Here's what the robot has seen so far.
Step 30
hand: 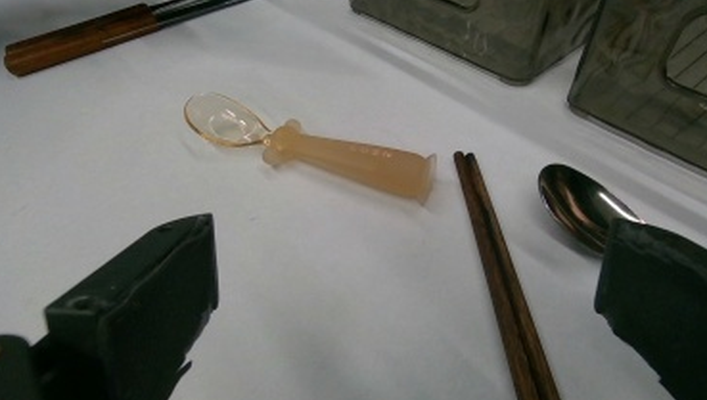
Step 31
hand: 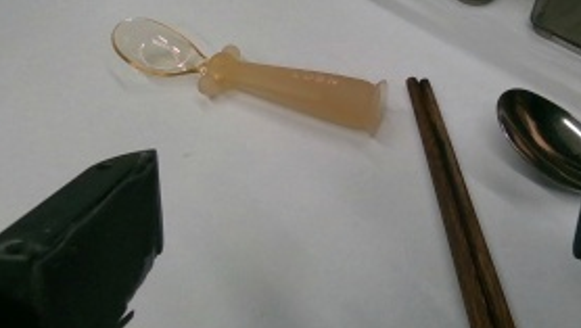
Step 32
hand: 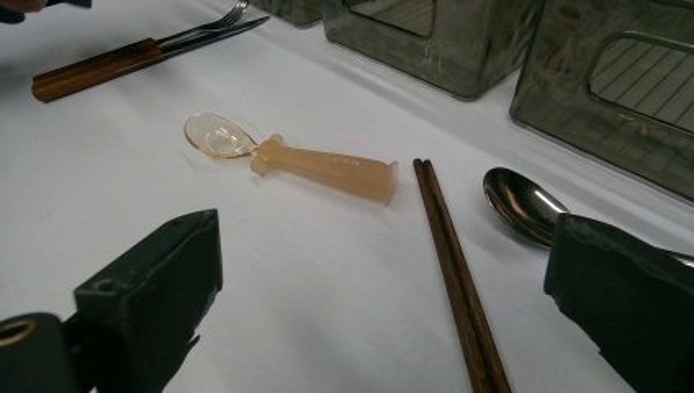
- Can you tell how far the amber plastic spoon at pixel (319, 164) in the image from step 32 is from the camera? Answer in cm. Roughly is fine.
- 19 centimeters.
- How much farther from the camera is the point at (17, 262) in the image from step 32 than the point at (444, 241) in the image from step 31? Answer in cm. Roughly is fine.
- 3 centimeters.
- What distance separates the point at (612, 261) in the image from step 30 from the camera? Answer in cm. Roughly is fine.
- 8 centimeters.
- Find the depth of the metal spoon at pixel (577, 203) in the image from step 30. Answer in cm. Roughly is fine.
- 15 centimeters.
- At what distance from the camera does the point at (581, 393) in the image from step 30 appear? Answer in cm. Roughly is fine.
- 12 centimeters.
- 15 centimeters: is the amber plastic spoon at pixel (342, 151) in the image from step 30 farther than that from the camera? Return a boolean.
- True
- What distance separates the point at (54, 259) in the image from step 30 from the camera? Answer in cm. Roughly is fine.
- 18 centimeters.
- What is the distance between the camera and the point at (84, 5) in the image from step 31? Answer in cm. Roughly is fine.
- 26 centimeters.
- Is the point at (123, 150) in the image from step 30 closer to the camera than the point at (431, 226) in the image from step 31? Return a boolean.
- False
